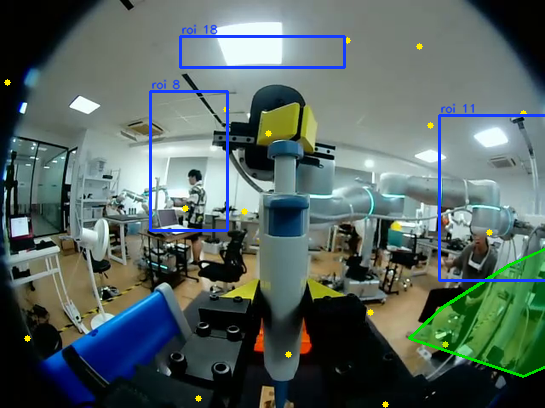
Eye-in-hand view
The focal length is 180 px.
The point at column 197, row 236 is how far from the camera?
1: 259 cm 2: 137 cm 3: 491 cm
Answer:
1
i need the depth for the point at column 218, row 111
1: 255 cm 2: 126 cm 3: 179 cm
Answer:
1
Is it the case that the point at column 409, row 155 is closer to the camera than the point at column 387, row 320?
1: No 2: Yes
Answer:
1
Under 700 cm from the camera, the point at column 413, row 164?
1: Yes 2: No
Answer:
1
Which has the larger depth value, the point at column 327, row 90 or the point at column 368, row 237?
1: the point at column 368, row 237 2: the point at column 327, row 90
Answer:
1
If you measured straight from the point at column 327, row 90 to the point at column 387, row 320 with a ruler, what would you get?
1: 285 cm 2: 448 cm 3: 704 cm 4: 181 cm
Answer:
1
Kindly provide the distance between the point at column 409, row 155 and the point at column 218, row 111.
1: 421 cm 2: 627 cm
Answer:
1
